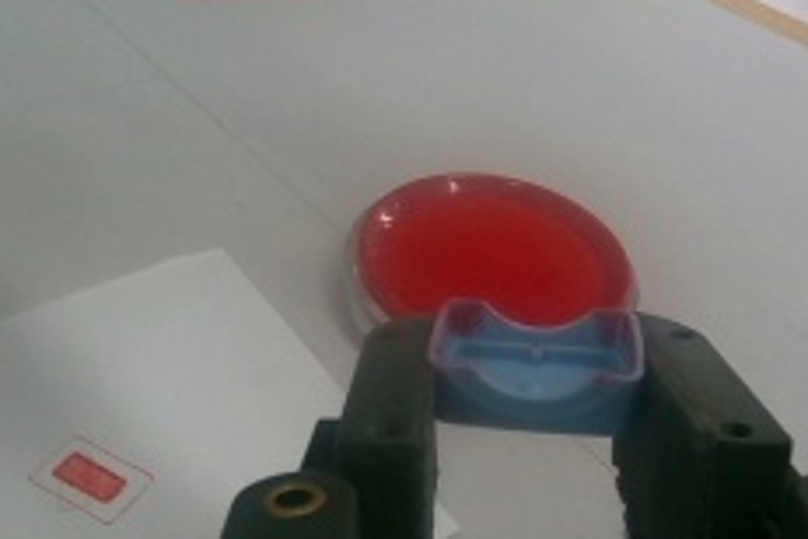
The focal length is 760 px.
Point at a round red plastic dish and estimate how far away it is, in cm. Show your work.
Pixel: (470, 236)
Edge pixels: (358, 250), (620, 250)
Apparent size = 620 − 358 = 262 px
Real size ≈ 7.4 cm
Distance = focal length × real size ÷ apparent size = 760 × 7.4 ÷ 262 = 21.5 cm
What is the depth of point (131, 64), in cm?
27.8
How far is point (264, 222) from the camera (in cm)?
22.6
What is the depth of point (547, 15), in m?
0.372
